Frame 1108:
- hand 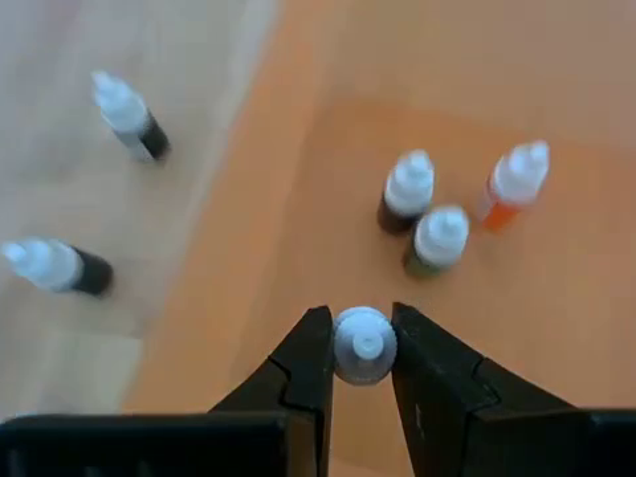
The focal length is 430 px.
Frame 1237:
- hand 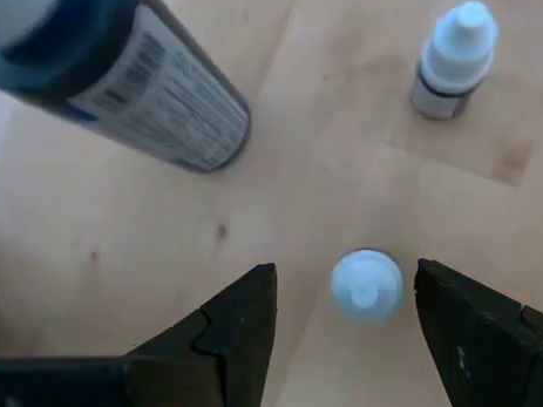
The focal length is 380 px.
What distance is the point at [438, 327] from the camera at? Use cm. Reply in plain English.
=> 8.7 cm or so.
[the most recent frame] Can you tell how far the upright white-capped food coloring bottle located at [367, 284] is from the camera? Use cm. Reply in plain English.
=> Estimated at 8.5 cm.
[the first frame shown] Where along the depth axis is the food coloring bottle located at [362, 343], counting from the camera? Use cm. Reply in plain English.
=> Depth: 8.9 cm.
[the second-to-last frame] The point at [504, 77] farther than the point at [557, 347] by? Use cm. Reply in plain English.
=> 4.5 cm more distance.
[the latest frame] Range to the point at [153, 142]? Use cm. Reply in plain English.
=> The depth is 10.3 cm.
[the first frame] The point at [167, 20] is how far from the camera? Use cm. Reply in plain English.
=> About 23.9 cm from the camera.
